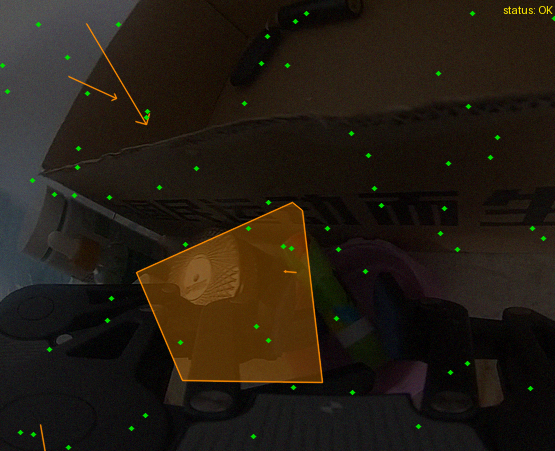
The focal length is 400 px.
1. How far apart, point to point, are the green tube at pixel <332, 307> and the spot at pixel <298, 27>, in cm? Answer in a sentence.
Going straight from the green tube at pixel <332, 307> to the spot at pixel <298, 27> covers 26.2 cm.
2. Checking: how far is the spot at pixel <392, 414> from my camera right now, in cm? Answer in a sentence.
From the viewpoint of this photo, the spot at pixel <392, 414> is 5.5 cm away.
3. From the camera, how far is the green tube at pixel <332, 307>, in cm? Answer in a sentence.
From the look of it, the green tube at pixel <332, 307> is 14.6 cm from the camera.
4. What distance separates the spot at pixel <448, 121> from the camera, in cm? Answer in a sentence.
The photo places the spot at pixel <448, 121> at a depth of 7.4 cm.
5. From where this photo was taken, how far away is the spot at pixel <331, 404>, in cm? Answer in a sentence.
The distance between the lens and the spot at pixel <331, 404> is 5.9 cm.
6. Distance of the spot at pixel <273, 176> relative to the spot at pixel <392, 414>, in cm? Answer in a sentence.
Going straight from the spot at pixel <392, 414> to the spot at pixel <273, 176> covers 9.0 cm.
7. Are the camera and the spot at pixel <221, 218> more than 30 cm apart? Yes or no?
No
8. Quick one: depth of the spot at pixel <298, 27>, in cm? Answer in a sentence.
In this image, the depth of the spot at pixel <298, 27> is roughly 31.8 cm.
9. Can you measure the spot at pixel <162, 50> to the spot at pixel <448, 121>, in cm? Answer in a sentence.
The straight-line distance between the spot at pixel <162, 50> and the spot at pixel <448, 121> is 30.4 cm.
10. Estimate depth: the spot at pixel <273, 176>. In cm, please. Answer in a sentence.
Measured from the camera, the spot at pixel <273, 176> is 13.1 cm away.
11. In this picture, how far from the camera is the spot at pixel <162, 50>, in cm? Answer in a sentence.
In camera coordinates, the spot at pixel <162, 50> has a depth of 31.6 cm.
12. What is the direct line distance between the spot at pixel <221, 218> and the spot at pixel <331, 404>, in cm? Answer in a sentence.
The distance of the spot at pixel <221, 218> from the spot at pixel <331, 404> is about 15.6 cm.
